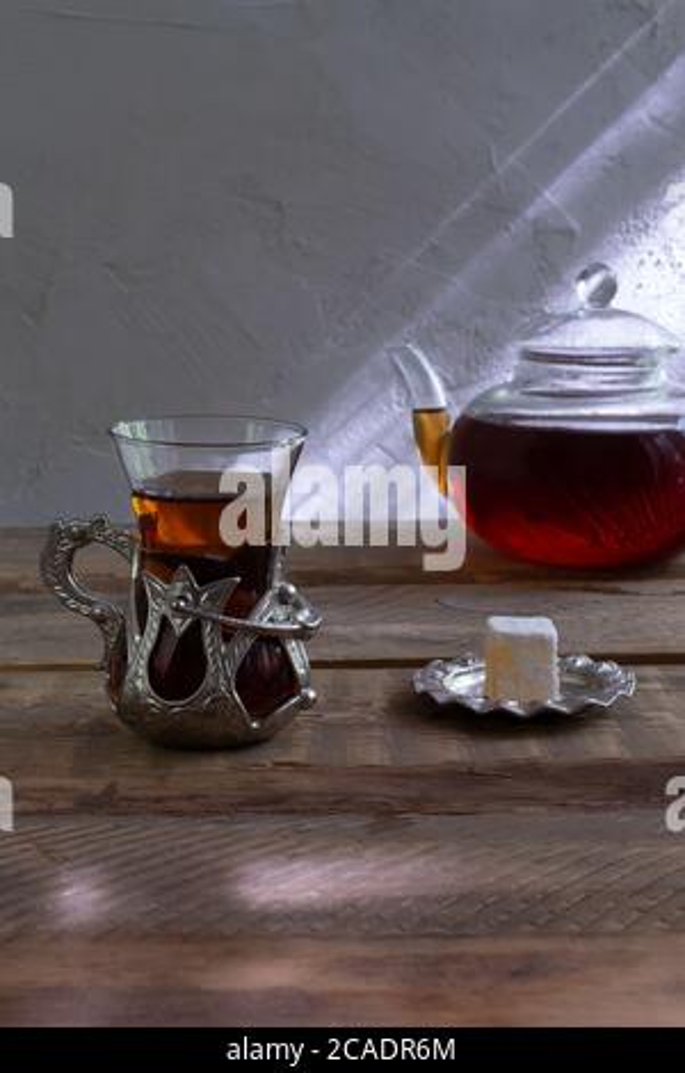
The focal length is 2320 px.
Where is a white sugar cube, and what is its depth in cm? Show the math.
Position in the image: (521, 658)
Opposite edges: (514, 617), (528, 699)
Size in the image = √((528 − 514)² + (699 − 617)²) = 83 px
Real size ≈ 2.7 cm
Depth = focal length × real size ÷ size in the image = 2320 × 2.7 ÷ 83 = 75.5 cm
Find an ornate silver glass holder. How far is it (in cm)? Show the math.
Position in the image: (181, 612)
Opposite edges: (42, 555), (297, 711)
Size in the image = √((297 − 42)² + (711 − 555)²) = 299 px
Real size ≈ 9.1 cm
Depth = focal length × real size ÷ size in the image = 2320 × 9.1 ÷ 299 = 70.6 cm
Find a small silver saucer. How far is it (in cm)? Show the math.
Position in the image: (571, 686)
Opposite edges: (414, 686), (633, 686)
Size in the image = 633 − 414 = 219 px
Real size ≈ 7.2 cm
Depth = focal length × real size ÷ size in the image = 2320 × 7.2 ÷ 219 = 76.3 cm
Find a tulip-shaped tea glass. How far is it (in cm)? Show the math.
Position in the image: (199, 583)
Opposite edges: (192, 418), (206, 747)
Size in the image = √((206 − 192)² + (747 − 418)²) = 329 px
Real size ≈ 10.1 cm
Depth = focal length × real size ÷ size in the image = 2320 × 10.1 ÷ 329 = 71.2 cm
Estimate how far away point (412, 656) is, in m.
0.81
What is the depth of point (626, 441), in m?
0.93
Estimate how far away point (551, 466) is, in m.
0.93
